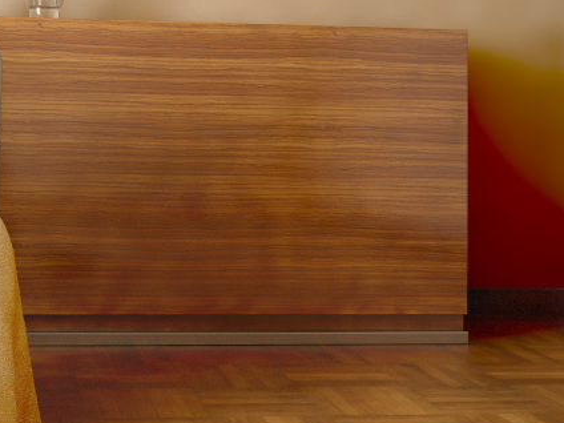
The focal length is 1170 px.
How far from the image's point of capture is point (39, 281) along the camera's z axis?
126 inches

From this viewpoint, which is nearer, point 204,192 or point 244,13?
point 204,192

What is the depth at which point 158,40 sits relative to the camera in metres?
3.23

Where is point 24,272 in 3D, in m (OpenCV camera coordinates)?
(-0.70, 0.17, 3.20)

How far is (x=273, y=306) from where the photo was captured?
11.1 ft

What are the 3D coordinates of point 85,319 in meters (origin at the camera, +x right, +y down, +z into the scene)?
(-0.54, 0.30, 3.28)

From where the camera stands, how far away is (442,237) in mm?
3470

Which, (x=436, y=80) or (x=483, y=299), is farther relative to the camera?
(x=483, y=299)

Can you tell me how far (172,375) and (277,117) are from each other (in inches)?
31.7

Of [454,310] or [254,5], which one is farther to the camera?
[254,5]

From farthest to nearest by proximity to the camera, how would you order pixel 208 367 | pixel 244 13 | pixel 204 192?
pixel 244 13 > pixel 204 192 > pixel 208 367

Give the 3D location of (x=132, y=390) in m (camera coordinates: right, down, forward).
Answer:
(-0.35, 0.41, 2.78)

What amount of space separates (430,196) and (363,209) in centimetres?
20

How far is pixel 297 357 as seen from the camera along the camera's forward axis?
324cm

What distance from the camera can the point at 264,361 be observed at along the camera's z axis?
3.17m

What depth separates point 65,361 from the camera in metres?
3.06

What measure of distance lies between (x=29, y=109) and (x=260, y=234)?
0.73 meters

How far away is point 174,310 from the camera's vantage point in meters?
3.31

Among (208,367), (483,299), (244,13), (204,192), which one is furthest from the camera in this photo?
(483,299)

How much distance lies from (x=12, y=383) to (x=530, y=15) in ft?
9.95

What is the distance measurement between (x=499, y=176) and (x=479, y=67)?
1.19ft

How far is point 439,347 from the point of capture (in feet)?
11.3

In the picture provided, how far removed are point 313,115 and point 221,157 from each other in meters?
0.29
